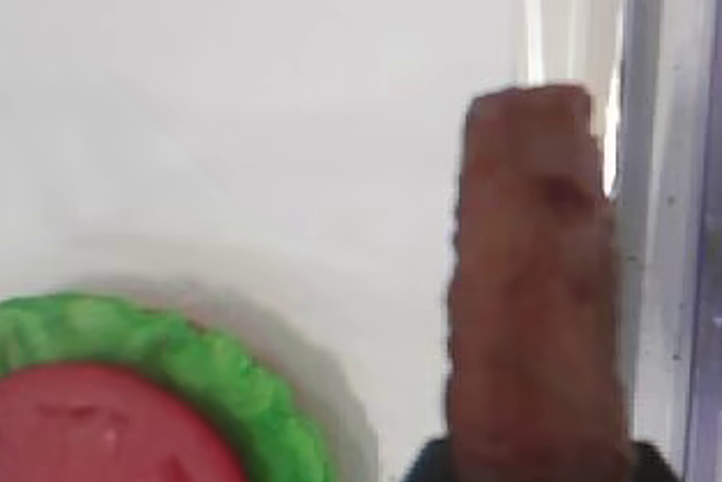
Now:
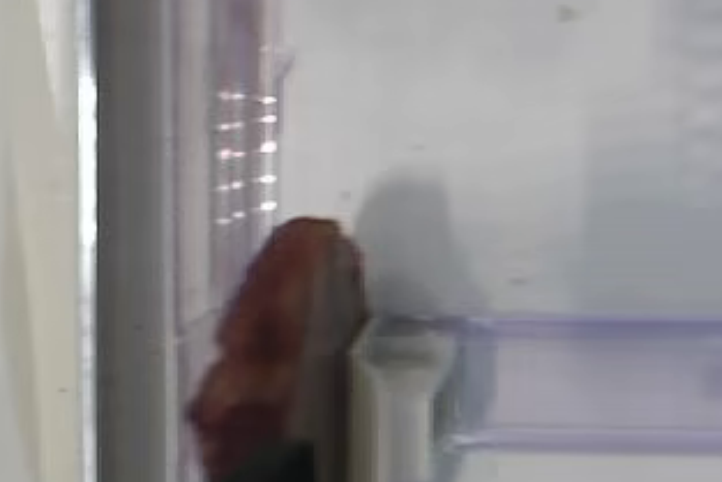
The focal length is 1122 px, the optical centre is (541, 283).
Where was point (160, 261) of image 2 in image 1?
[645, 171]
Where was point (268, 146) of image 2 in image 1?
out of view
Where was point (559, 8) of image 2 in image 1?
out of view
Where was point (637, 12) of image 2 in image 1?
out of view
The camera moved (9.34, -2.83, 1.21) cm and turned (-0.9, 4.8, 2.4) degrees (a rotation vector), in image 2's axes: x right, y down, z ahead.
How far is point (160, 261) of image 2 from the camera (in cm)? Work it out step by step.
In image 1: (645, 171)
Lens distortion: small
Corrected for the turn = (645, 171) rotated by (0.9, -4.8, -2.4) degrees = (546, 151)
Disparity in x = 546 - 160 = 386 px
Pixels from centre = 546 - 541 = 5 px
Depth = (focal length · move right - pixels from centre · move ahead) / disparity = (1122 · 9.34 - 5 · 1.21) / 386 = (10479.48 - 6.05) / 386 = 10473.43 / 386 = 27.1 cm
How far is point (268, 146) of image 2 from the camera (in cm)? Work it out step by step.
In image 1: out of view, so can't triangulate
Depth ≈ 26.8 cm
